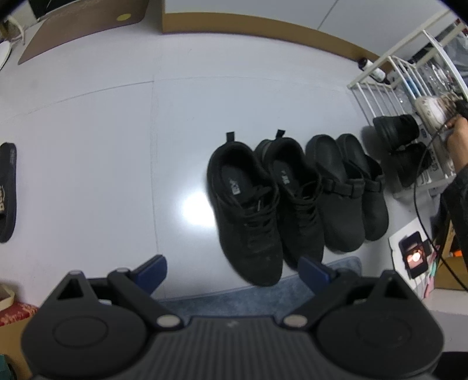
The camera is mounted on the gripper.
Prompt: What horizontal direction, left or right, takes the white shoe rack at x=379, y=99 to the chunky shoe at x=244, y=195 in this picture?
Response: left

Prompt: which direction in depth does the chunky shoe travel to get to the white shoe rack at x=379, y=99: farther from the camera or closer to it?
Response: farther

